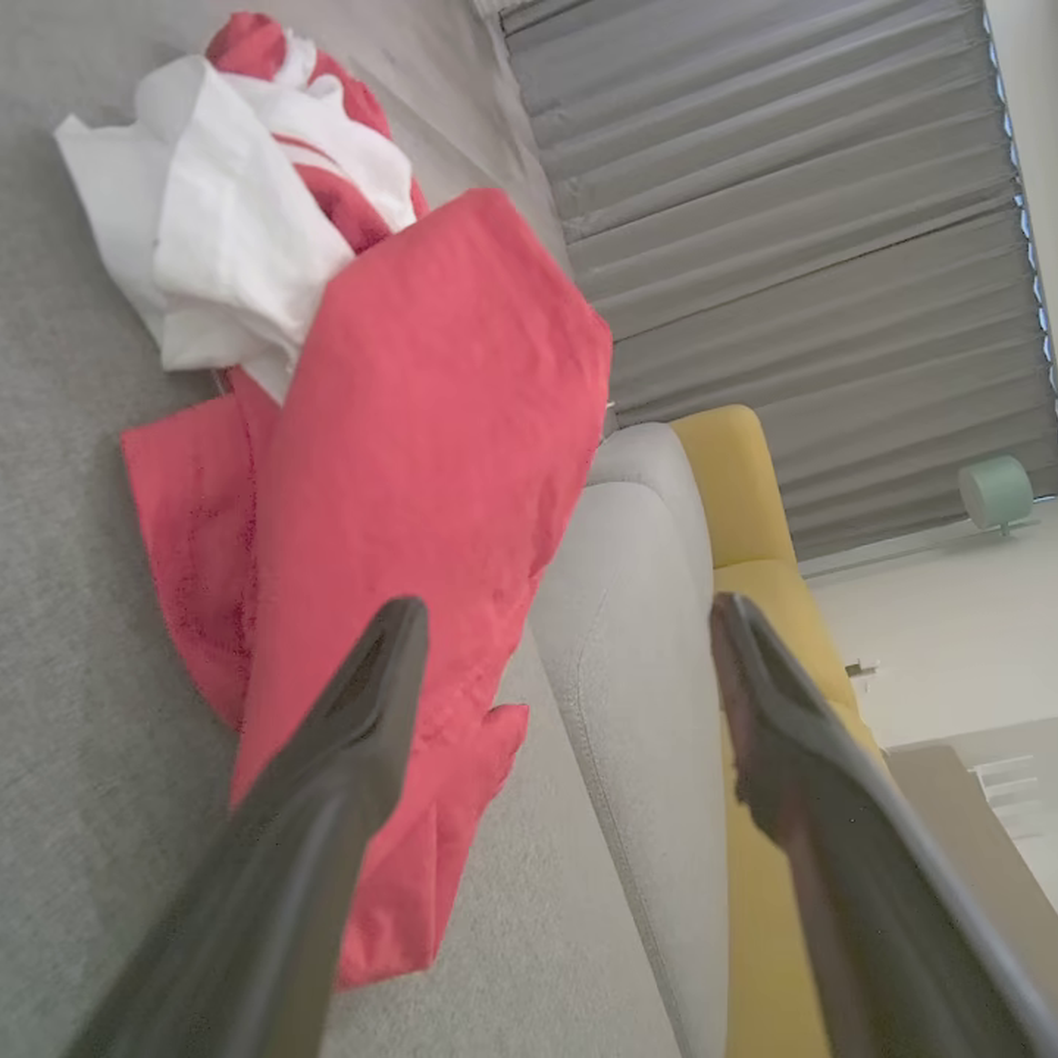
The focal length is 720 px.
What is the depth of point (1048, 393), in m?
3.359
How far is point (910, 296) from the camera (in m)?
3.325
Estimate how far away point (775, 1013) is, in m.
0.902
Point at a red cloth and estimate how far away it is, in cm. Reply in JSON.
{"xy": [337, 501], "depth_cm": 16.4}
